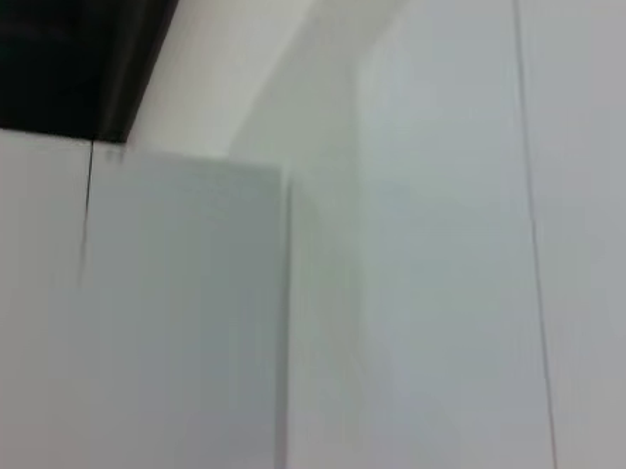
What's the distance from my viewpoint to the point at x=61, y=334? 145 cm
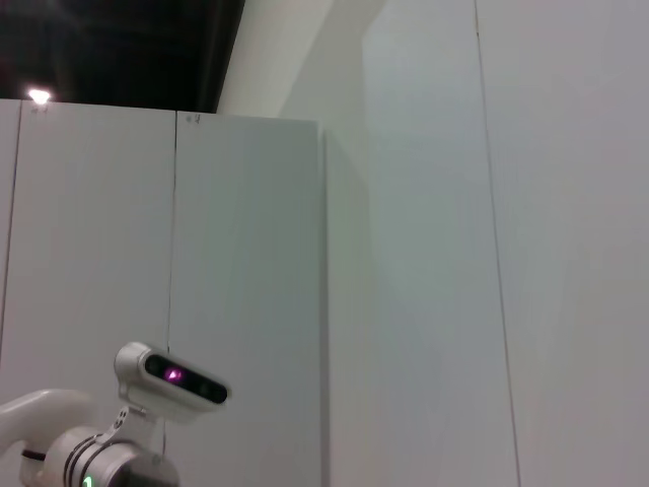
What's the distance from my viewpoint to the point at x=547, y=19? 64 cm
